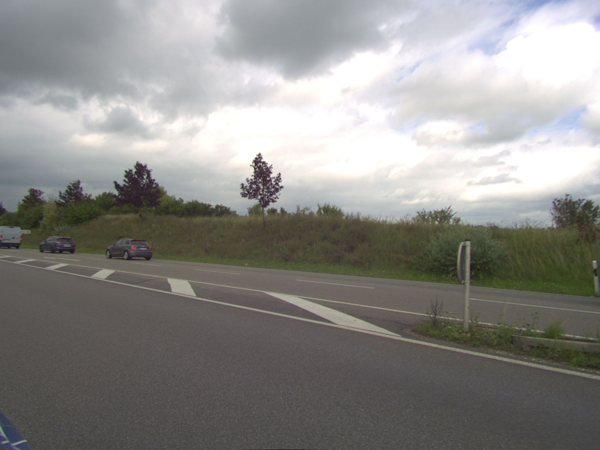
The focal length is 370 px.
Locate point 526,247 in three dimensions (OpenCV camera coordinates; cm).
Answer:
(1035, 99, 1759)

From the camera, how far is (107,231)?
147 ft

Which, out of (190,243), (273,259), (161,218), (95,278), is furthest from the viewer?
(161,218)

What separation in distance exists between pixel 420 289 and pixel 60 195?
194 feet

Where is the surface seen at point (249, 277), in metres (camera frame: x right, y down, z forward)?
(-1.93, 1.94, 14.12)

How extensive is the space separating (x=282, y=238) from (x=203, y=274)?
12.0 metres

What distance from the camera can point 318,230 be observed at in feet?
85.2

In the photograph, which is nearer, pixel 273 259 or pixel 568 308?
pixel 568 308

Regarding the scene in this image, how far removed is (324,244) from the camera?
23329 millimetres

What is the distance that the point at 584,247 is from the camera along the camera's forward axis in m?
16.6

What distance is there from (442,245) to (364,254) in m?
4.40

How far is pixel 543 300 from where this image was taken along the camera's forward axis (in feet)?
32.7

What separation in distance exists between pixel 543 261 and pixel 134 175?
39921 millimetres

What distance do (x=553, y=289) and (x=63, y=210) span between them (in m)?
60.8

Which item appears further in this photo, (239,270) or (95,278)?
(239,270)

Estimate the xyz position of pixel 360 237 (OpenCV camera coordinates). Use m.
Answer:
(3.63, 0.71, 22.69)

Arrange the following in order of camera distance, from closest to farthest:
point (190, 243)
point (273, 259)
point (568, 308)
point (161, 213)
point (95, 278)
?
point (568, 308) < point (95, 278) < point (273, 259) < point (190, 243) < point (161, 213)

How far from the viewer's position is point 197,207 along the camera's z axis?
143 feet

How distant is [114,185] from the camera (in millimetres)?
42501

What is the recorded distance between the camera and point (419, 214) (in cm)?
2751

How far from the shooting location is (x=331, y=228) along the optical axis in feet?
82.9

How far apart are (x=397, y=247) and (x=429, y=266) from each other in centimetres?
235

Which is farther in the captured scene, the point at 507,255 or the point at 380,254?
the point at 380,254
